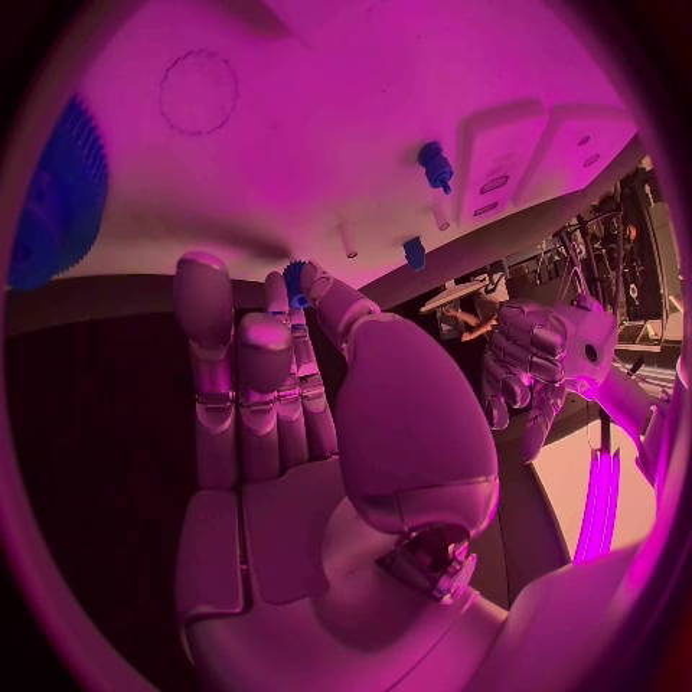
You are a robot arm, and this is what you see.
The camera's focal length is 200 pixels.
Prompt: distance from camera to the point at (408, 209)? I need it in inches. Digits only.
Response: 4.8

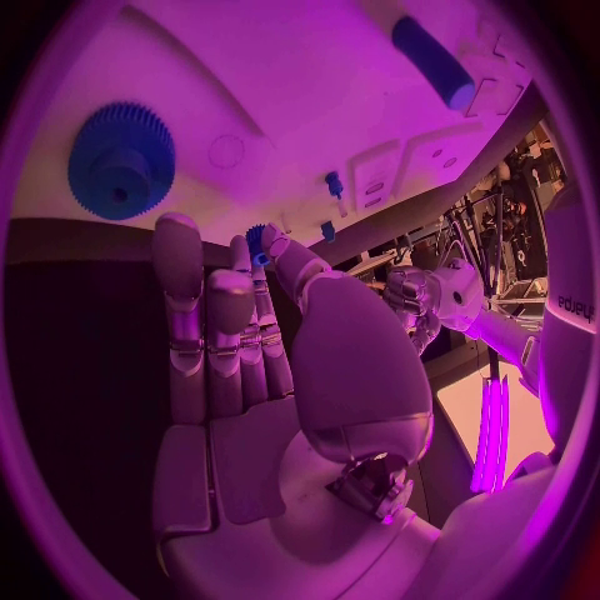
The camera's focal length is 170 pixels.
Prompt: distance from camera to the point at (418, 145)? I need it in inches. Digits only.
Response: 4.4

